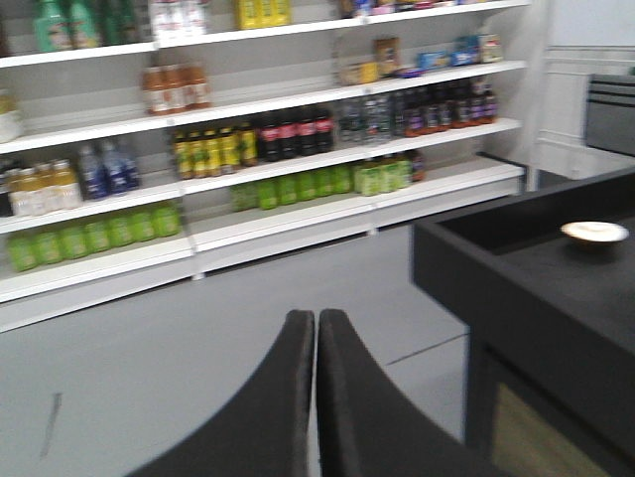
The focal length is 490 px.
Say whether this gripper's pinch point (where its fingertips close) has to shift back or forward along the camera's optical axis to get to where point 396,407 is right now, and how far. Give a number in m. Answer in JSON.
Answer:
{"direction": "back", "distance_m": 0.045}

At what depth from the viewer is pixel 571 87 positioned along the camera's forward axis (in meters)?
2.277

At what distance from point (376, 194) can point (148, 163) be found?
3.799 ft

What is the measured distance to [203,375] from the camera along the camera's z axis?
162.7 centimetres

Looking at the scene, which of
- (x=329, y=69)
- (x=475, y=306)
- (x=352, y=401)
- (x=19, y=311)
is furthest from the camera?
(x=329, y=69)

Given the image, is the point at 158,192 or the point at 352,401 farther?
the point at 158,192

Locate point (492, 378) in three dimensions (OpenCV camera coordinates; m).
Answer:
(0.261, 0.225, 0.725)

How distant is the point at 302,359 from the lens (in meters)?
0.091

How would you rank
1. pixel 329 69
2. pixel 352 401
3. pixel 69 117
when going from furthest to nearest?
pixel 329 69
pixel 69 117
pixel 352 401

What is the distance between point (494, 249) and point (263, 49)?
6.567ft

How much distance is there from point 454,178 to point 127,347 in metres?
1.877

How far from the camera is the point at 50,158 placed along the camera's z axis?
217.0 centimetres

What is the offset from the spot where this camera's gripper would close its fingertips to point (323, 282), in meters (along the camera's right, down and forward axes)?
(0.039, 0.223, 2.004)

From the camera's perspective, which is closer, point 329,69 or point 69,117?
point 69,117

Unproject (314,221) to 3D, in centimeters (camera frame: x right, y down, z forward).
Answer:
(-0.5, -1.7, 238.8)

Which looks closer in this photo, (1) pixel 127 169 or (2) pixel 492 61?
(1) pixel 127 169

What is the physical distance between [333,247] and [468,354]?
5.508 feet

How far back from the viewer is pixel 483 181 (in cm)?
268.4

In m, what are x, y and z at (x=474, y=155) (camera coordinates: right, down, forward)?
(1.000, -0.433, 3.078)

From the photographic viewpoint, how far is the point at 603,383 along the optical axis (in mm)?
451

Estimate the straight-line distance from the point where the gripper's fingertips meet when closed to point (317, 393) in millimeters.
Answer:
16

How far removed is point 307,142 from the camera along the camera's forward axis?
242.8cm

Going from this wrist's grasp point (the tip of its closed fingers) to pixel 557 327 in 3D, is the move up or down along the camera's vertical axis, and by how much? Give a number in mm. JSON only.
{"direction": "down", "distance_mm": 72}

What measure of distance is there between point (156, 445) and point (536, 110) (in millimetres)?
2254

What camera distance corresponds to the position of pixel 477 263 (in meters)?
0.587

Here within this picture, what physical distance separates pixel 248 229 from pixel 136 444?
114.0cm

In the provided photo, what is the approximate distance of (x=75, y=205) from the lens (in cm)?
204.7
